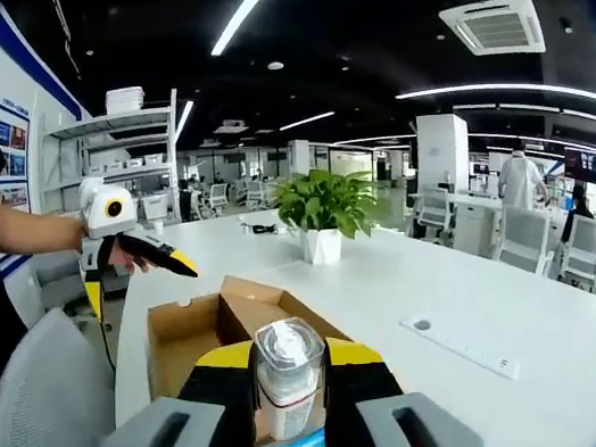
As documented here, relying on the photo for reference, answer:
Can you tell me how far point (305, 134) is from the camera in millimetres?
6044

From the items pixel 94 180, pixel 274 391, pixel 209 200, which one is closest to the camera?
pixel 274 391

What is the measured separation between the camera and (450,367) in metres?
0.300

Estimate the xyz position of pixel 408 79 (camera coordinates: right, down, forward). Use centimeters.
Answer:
(188.7, -247.4, 322.5)

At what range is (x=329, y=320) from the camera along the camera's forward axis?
0.497m

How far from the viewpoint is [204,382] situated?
0.215 ft

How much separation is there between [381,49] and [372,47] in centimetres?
14.6

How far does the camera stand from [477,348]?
325 mm

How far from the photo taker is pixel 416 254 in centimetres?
86.3

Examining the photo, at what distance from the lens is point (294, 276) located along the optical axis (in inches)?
28.65

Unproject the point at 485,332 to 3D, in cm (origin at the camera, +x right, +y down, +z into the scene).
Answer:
(41.0, 22.8, 36.2)

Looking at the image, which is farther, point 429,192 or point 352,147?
point 352,147

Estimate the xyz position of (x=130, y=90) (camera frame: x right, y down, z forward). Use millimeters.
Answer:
(-1742, -1447, 1783)

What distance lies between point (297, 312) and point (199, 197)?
5.957 metres

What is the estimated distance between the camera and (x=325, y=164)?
6039mm

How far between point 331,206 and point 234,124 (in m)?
5.662

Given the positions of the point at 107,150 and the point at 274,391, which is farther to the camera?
the point at 107,150

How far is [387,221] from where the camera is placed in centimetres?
480.9

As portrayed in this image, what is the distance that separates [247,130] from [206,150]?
1220mm

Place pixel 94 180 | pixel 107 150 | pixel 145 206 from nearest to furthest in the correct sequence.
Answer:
pixel 94 180, pixel 145 206, pixel 107 150

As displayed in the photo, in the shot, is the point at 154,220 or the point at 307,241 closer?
the point at 307,241

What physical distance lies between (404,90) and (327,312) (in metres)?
4.627

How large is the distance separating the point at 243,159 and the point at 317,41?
4227 mm
